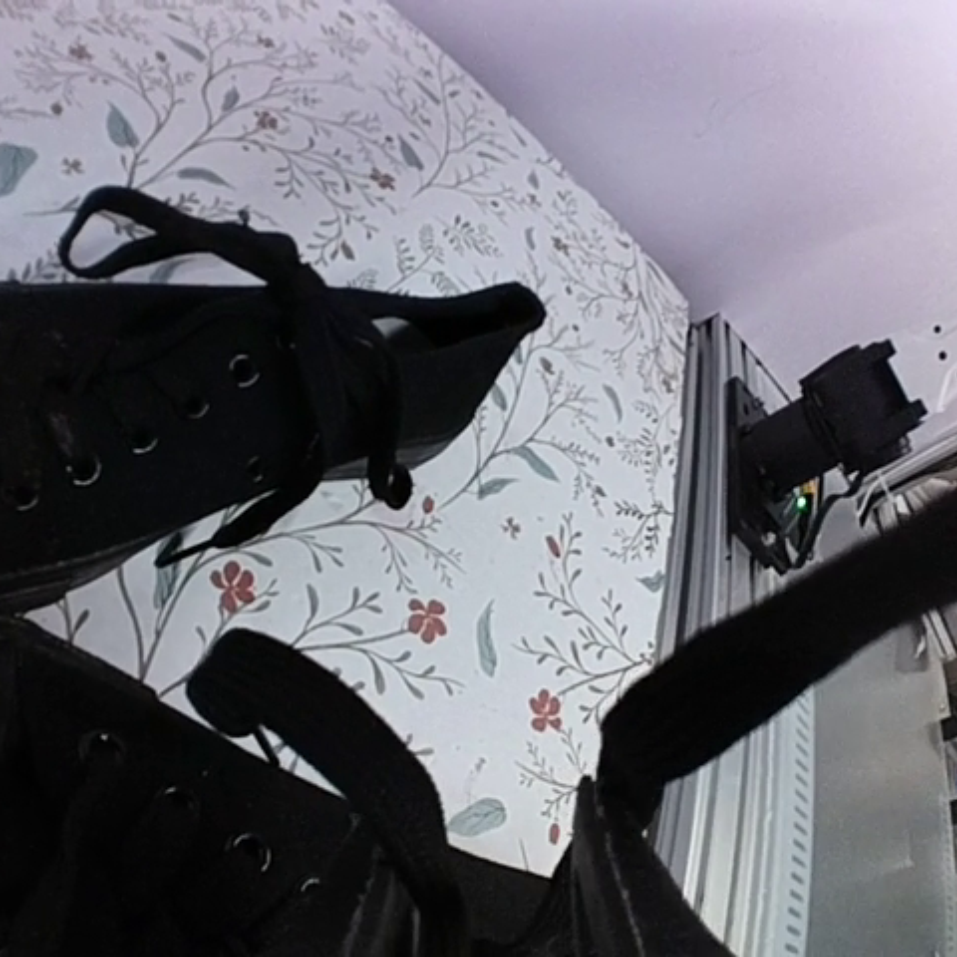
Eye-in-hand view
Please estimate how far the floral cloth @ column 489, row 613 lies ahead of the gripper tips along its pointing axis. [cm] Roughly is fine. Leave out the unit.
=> 15
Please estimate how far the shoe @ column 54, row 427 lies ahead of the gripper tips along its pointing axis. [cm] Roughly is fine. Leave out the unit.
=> 6
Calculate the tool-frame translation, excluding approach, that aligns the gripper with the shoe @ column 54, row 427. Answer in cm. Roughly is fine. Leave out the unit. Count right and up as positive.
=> (-10, 4)
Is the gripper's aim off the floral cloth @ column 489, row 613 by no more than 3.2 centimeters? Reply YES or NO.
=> NO
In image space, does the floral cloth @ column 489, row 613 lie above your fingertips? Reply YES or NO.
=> YES
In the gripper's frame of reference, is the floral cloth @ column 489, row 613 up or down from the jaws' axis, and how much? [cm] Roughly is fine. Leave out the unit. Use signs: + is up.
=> -8
